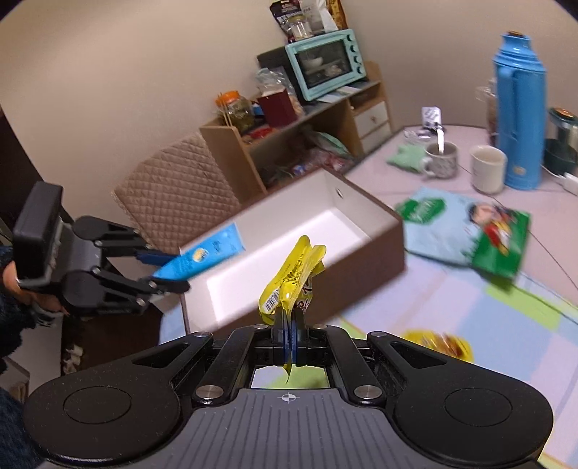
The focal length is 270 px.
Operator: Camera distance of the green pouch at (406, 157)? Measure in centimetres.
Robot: 63.0
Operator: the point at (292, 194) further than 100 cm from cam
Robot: no
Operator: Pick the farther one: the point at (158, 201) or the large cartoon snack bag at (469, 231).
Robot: point at (158, 201)
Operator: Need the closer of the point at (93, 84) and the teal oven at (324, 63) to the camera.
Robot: point at (93, 84)
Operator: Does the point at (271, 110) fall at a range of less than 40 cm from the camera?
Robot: no
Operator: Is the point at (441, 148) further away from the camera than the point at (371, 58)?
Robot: no
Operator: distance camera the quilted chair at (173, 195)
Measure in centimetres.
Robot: 99.3
